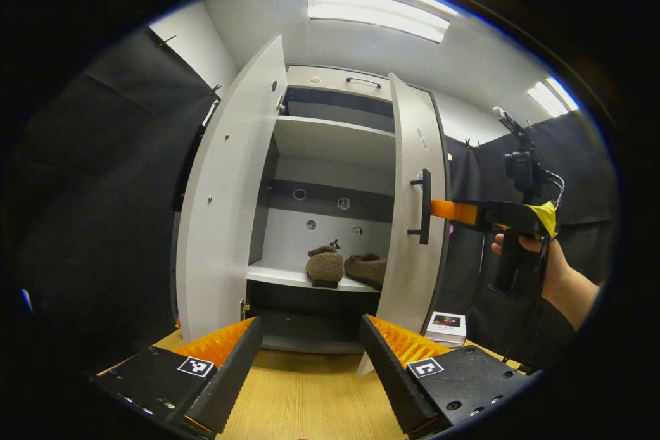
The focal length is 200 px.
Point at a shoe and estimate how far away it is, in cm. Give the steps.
Location: (324, 264)
Endpoints: (306, 265), (342, 267)
Apparent size = √((342 - 306)² + (267 - 265)²) = 36 px
Actual size ≈ 7.7 cm
Depth = focal length × actual size / apparent size = 200 × 7.7 / 36 = 42.8 cm
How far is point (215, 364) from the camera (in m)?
0.071
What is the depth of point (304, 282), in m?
0.466
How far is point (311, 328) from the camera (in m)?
0.617
